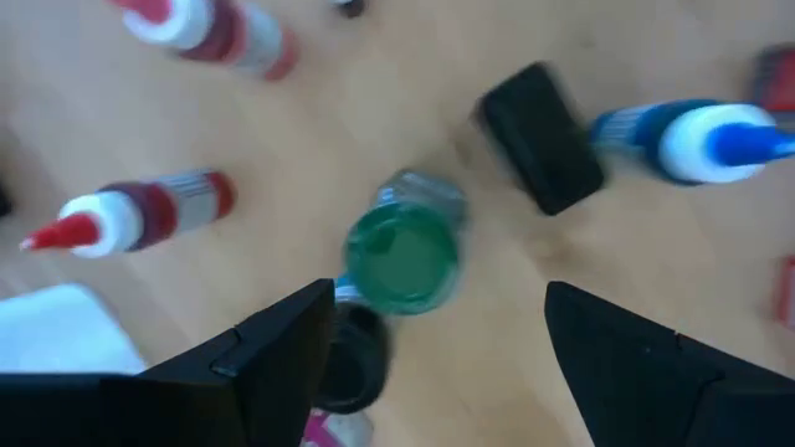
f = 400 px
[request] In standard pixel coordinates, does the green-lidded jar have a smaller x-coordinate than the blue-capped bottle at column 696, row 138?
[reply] yes
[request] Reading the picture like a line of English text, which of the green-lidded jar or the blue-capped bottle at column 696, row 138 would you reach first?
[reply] the green-lidded jar
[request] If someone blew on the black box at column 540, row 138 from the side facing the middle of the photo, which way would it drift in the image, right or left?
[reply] right
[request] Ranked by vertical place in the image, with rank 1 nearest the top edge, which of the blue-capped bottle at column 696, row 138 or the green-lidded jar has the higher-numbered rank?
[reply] the green-lidded jar
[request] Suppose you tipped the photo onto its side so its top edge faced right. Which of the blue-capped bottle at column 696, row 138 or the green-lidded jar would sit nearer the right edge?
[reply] the blue-capped bottle
